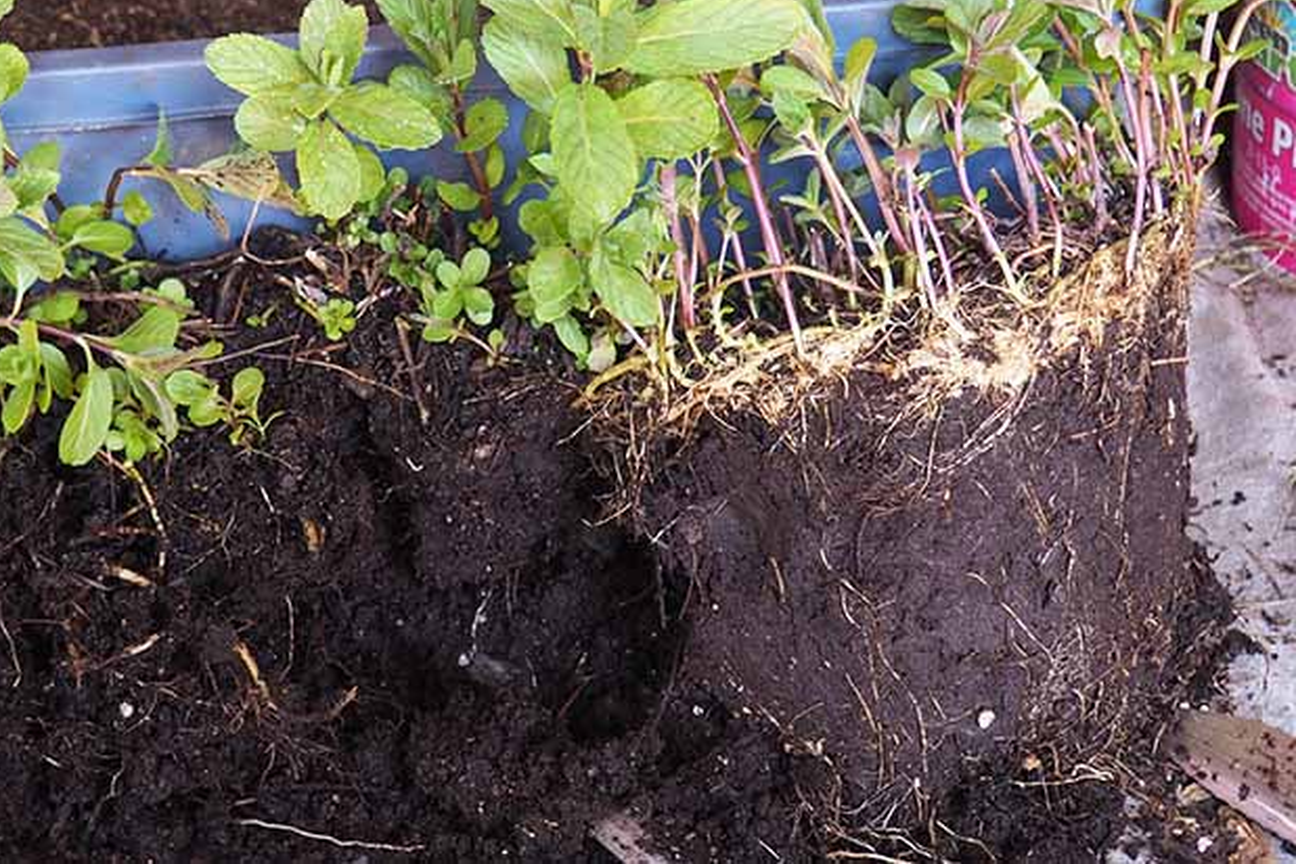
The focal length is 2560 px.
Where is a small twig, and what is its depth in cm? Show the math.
Position in the image: (325, 837)
Opposite edges: (233, 821), (421, 850)
Size in pixels = √((421 − 233)² + (850 − 821)²) = 190 px
Physical size ≈ 4.8 cm
Depth = focal length × physical size ÷ size in pixels = 2560 × 4.8 ÷ 190 = 64.7 cm
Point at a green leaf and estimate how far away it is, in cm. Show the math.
Position in the image: (714, 32)
Opposite edges: (622, 63), (802, 15)
Size in pixels = √((802 − 622)² + (63 − 15)²) = 186 px
Physical size ≈ 4.0 cm
Depth = focal length × physical size ÷ size in pixels = 2560 × 4.0 ÷ 186 = 55.1 cm
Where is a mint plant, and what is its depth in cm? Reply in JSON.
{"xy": [612, 88], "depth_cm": 59.2}
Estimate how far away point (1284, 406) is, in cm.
73.6
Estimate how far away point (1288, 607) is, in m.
0.69
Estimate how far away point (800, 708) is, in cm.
63.9
